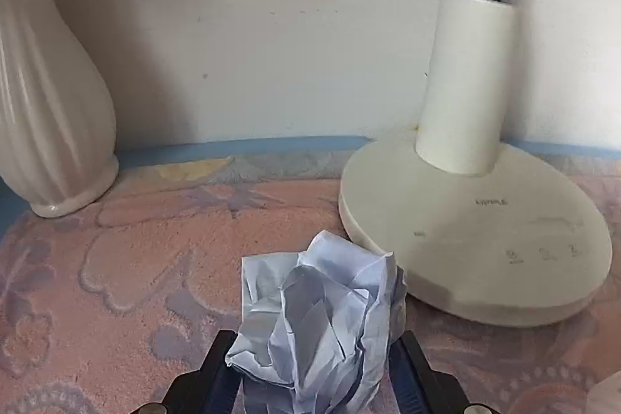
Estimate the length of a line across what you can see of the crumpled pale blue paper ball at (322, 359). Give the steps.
Actual size ≈ 4.1 cm
Edge pixels: (233, 344), (385, 370)
Size in pixels = √((385 − 233)² + (370 − 344)²) = 154 px
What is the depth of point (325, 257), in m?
0.096
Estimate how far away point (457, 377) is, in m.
0.134
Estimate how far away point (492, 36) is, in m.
0.154
